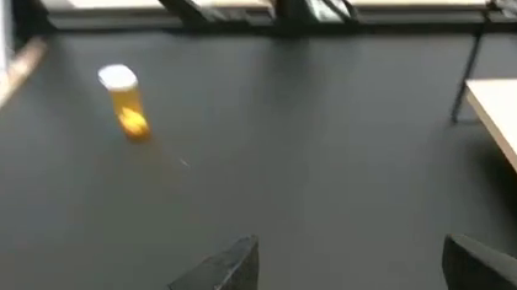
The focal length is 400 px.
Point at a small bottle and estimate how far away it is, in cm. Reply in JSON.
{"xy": [117, 76], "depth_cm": 36.5}
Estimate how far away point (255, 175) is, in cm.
36.3
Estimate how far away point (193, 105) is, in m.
0.44
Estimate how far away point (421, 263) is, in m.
0.30
